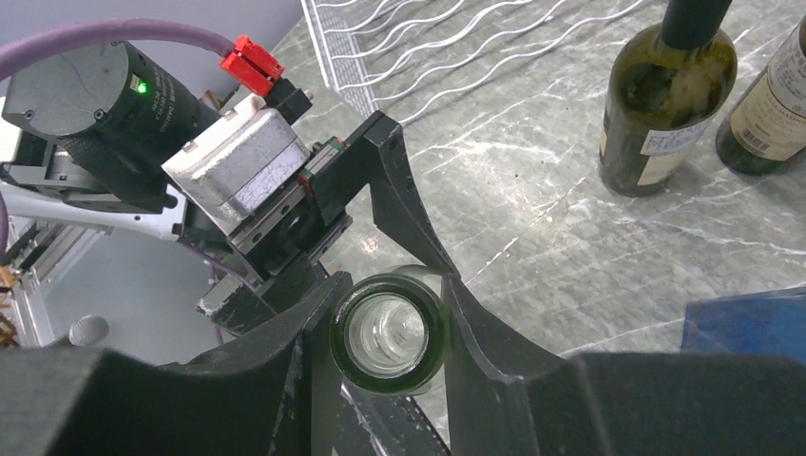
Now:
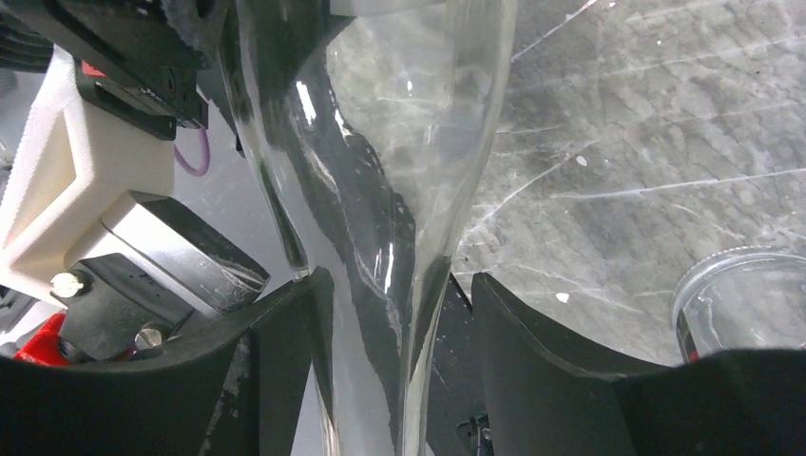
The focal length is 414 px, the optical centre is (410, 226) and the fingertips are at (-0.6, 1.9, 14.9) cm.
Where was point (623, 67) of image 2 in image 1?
[523, 286]
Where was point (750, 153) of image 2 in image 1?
[604, 324]
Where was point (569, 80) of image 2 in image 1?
[496, 295]
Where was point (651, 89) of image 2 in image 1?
[541, 295]
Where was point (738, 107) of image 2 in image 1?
[588, 300]
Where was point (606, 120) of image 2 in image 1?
[522, 315]
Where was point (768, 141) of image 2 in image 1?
[609, 317]
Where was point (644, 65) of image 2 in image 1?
[533, 283]
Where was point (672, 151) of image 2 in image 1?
[563, 329]
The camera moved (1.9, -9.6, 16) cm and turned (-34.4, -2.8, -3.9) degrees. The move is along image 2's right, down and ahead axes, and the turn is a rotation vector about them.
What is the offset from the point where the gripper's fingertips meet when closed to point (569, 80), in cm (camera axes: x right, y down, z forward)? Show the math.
Match in image 1: (496, 295)
Lens distortion: small, but the parallax is too slight for a reliable depth
Depth ≈ 27.2 cm
Right of the camera ≈ 10.6 cm
Down from the camera ≈ -9.7 cm
Offset = (right, down, depth) - fingertips = (10.6, -9.7, 27.2) - (-0.6, 1.9, 14.9) = (11.2, -11.6, 12.3) cm
Between the fingers? no
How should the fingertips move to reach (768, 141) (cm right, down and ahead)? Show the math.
Match in image 1: (609, 317)
Lens distortion: small
With the camera's turn undone = (609, 317) rotated by (34.4, 2.8, 3.9) degrees = (646, 74)
Parallax in x = 646 - 768 = -122 px
Pixels from centre = 646 - 410 = 236 px
Depth = (focal length × move right - pixels from centre × move ahead) / parallax = (414 × 1.9 - 236 × 16) / (-122) = (786.6 - 3776) / (-122) = -2989.4 / (-122) = 24.5 cm
Right of the camera ≈ 21.5 cm
Down from the camera ≈ -5.1 cm
Offset = (right, down, depth) - fingertips = (21.5, -5.1, 24.5) - (-0.6, 1.9, 14.9) = (22.1, -7.0, 9.6) cm
Between the fingers? no
